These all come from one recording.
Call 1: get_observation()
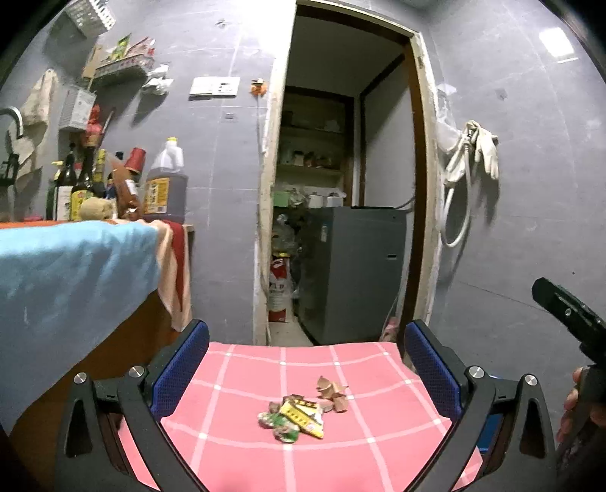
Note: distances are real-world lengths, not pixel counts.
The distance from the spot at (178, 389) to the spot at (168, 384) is 0.3 inches.
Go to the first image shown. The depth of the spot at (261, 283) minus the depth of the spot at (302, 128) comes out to -45.8 inches.
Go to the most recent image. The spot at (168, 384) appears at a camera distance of 2.5 inches.
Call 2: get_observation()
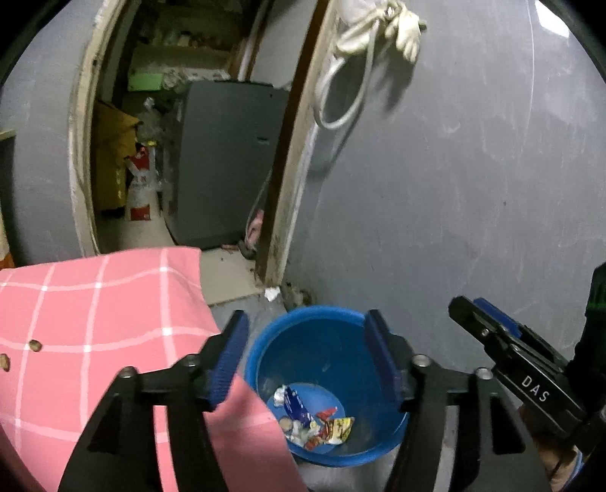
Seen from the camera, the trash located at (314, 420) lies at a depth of 17.3 inches.
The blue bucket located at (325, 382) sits 20.2 inches from the camera.
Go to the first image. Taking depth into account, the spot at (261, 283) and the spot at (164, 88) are 31.6 inches apart.
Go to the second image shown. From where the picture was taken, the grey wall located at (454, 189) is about 19.0 inches away.
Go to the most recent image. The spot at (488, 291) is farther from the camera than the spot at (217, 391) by 14.6 inches.
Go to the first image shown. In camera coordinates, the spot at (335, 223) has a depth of 45.8 inches.
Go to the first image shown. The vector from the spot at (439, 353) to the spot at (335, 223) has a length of 43.8 inches.
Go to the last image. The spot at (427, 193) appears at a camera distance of 21.7 inches.
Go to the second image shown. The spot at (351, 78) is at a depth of 24.0 inches.
